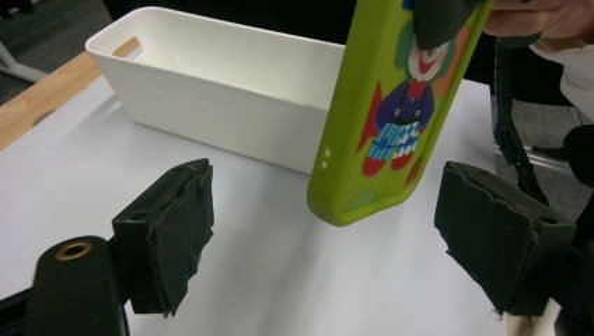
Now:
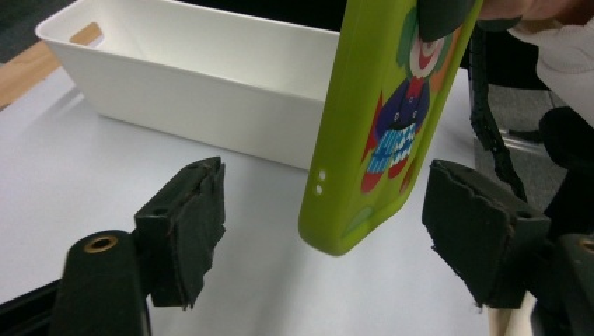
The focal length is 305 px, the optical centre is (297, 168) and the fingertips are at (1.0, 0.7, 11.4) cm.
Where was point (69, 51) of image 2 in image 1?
[111, 63]
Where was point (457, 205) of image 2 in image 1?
[474, 208]
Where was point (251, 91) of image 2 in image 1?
[269, 101]
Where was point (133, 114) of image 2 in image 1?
[165, 121]
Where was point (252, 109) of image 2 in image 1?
[270, 118]
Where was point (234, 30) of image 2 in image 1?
[258, 44]
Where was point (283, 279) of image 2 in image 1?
[292, 280]
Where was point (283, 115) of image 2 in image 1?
[300, 124]
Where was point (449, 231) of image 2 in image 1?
[464, 235]
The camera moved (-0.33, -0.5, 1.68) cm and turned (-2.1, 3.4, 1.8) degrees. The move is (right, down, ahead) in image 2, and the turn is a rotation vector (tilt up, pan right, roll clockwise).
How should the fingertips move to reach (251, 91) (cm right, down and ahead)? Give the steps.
Match in image 1: (269, 101)
Lens distortion: small
Without the rotation = (269, 101) rotated by (2.1, -3.4, -1.8) degrees = (248, 90)
Disparity in x = 248 - 251 = -3 px, too small to triangulate
Depth ≈ 22.9 cm
Right of the camera = (x - centre x) * depth / focal length = (251 - 297) * 22.9 / 305 = -3.5 cm
Down from the camera = (y - centre y) * depth / focal length = (91 - 168) * 22.9 / 305 = -5.8 cm
Offset = (right, down, depth) - fingertips = (-3.5, -5.8, 22.9) - (1.0, 0.7, 11.4) = (-4.5, -6.5, 11.5) cm
Is that point where the fingertips would close? no
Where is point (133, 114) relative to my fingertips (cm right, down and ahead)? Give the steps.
Match in image 1: (165, 121)
Lens distortion: small
Without the rotation = (165, 121) rotated by (2.1, -3.4, -1.8) degrees = (140, 113)
Disparity in x = 140 - 133 = 7 px, too small to triangulate
Depth ≈ 29.9 cm
Right of the camera = (x - centre x) * depth / focal length = (133 - 297) * 29.9 / 305 = -16.1 cm
Down from the camera = (y - centre y) * depth / focal length = (114 - 168) * 29.9 / 305 = -5.3 cm
Offset = (right, down, depth) - fingertips = (-16.1, -5.3, 29.9) - (1.0, 0.7, 11.4) = (-17.1, -6.0, 18.5) cm
Is that point where the fingertips would close? no
